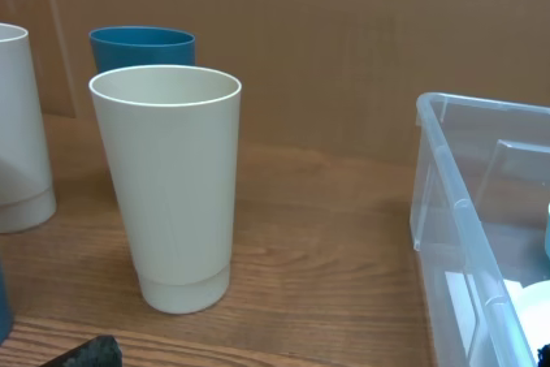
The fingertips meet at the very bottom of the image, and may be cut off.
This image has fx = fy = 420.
Operator: How far apart are the jaw tips and the blue cup at (126,50)?
Robot: about 341 mm
